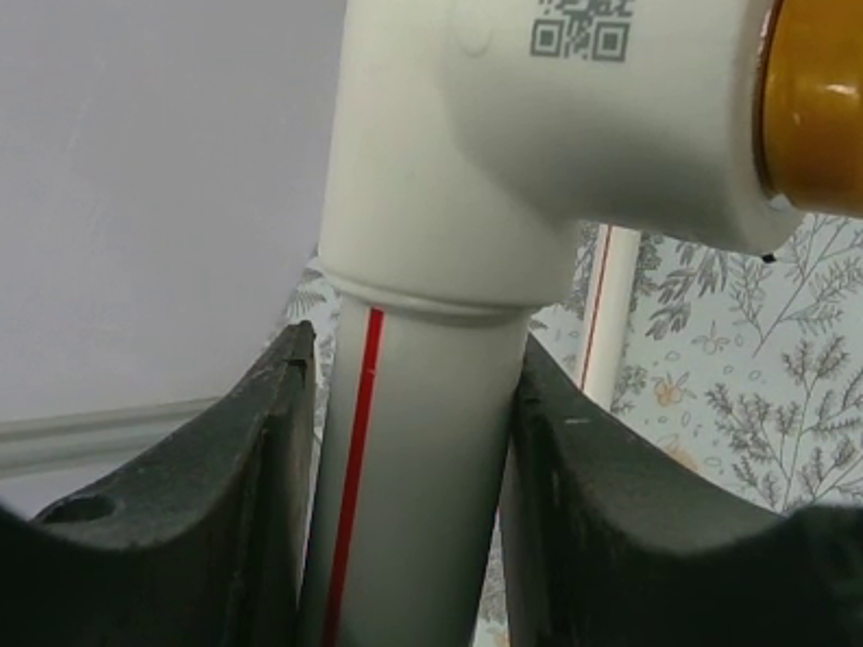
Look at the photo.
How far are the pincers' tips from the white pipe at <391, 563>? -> 4.5 centimeters
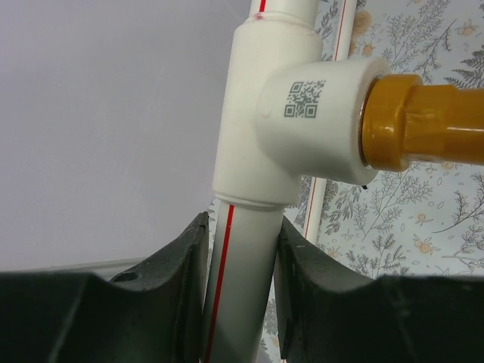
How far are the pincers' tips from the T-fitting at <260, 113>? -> 6.5 centimeters
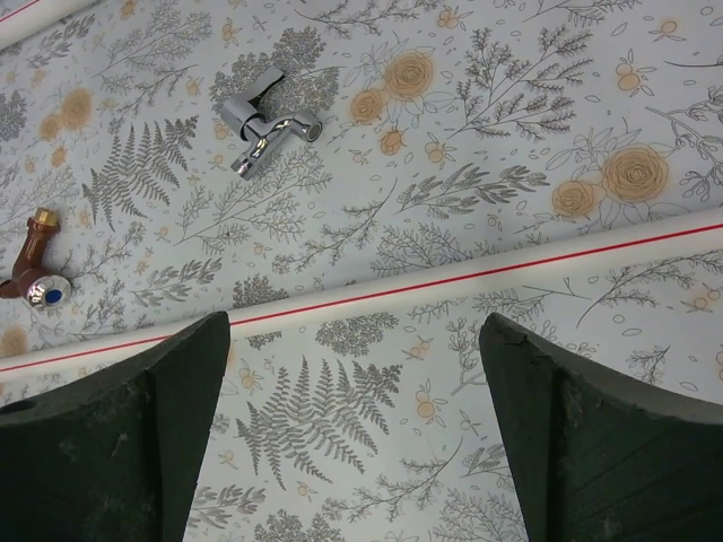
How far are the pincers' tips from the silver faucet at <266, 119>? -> 29.3 centimeters
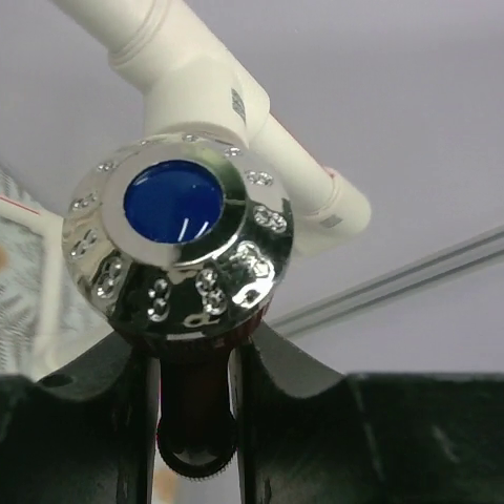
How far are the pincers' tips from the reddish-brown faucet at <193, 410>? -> 5.3 centimeters
